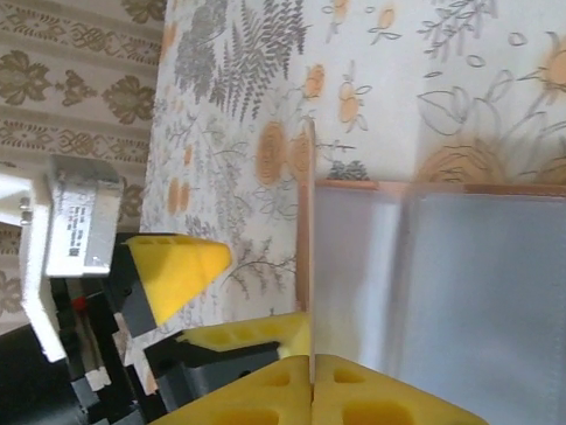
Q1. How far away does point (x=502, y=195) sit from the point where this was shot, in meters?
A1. Depth: 0.136 m.

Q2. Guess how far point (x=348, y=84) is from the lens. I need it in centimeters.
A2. Point (x=348, y=84) sits about 21.3 cm away.

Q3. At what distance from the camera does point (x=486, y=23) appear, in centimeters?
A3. 14.6 cm.

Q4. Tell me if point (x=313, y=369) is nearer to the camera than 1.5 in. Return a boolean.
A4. false

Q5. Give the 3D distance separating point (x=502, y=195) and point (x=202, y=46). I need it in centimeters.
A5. My estimate is 35.7 cm.

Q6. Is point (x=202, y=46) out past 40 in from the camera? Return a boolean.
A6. false

